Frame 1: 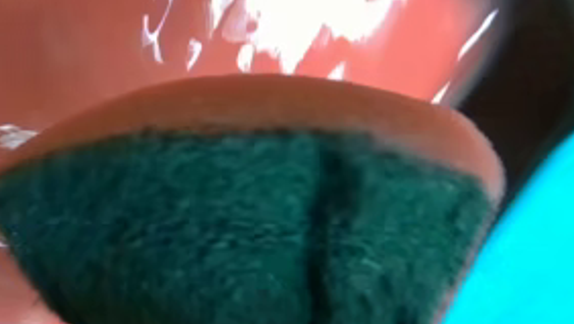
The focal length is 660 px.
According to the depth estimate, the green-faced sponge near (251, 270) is 6.7 centimeters from the camera.
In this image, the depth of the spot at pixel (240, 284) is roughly 6.7 centimeters.
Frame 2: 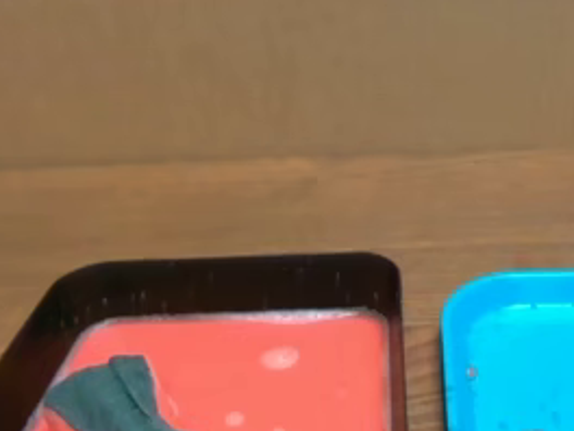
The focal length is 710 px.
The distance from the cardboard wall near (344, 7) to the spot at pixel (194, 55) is 13.2 centimeters.
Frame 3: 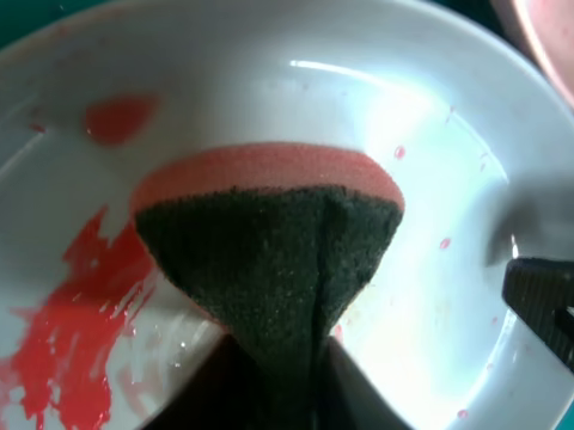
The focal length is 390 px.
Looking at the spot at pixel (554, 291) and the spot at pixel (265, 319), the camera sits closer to the spot at pixel (265, 319).
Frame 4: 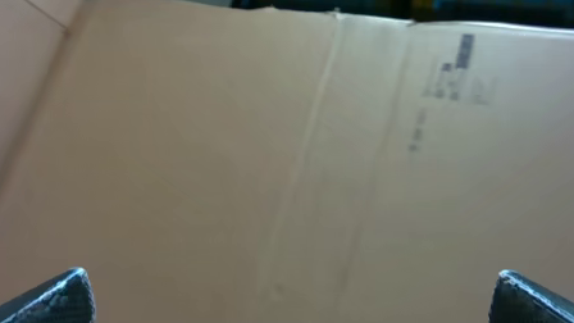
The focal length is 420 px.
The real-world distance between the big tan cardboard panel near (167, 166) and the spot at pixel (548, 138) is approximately 67.0 centimeters.
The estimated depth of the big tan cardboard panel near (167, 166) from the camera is 83.3 centimeters.
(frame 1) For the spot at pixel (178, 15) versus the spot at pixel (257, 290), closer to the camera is the spot at pixel (257, 290).
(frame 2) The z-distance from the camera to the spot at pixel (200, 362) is 38.2 centimeters.
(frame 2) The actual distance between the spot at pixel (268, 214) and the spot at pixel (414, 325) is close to 17.9 centimeters.
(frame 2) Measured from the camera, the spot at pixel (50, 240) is 53.7 centimeters away.
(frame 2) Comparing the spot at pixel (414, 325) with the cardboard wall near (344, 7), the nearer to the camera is the spot at pixel (414, 325).
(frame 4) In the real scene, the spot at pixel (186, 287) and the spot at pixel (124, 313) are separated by 13.5 centimeters, point to point.
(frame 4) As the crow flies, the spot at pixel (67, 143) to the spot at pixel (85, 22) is 32.3 centimeters.
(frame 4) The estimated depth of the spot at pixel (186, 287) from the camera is 75.2 centimeters.
